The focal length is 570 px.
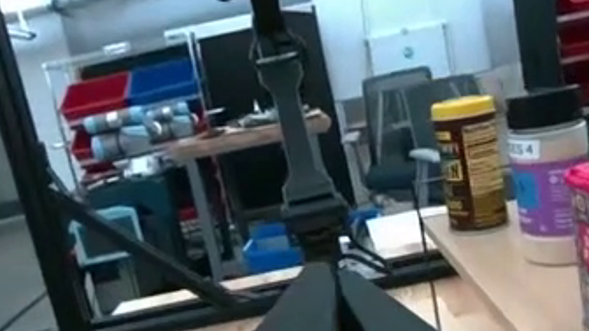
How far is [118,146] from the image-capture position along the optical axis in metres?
2.75

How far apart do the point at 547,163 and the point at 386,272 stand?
1.488 ft

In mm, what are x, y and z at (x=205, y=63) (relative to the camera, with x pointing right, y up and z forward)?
(-620, 704, 3991)

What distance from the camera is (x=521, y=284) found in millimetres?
349

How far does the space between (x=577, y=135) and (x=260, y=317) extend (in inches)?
20.80

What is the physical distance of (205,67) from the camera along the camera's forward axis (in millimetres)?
3991

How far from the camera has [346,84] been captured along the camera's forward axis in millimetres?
4741

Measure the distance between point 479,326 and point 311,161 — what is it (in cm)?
30.8

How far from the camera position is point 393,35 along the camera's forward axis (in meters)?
4.74

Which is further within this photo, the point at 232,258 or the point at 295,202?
the point at 232,258

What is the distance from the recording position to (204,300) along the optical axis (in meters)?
0.83

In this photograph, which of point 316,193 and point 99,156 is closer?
point 316,193

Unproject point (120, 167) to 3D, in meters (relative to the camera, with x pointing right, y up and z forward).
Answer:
(-0.866, -0.011, 2.799)

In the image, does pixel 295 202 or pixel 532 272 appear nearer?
pixel 532 272

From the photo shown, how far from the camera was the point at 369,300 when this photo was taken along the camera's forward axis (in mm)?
88

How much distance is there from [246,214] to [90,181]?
120.2cm

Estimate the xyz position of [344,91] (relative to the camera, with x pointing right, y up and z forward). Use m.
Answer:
(0.408, 0.600, 4.739)

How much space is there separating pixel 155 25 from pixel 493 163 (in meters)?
5.13

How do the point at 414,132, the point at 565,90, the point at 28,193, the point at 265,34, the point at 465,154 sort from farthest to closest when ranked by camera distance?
the point at 414,132 → the point at 265,34 → the point at 28,193 → the point at 465,154 → the point at 565,90

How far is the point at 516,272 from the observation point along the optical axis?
1.212 feet

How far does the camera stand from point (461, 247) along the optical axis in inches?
17.32

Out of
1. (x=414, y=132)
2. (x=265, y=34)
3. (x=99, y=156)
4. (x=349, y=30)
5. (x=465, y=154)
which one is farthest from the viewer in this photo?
(x=349, y=30)

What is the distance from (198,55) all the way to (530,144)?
3807mm
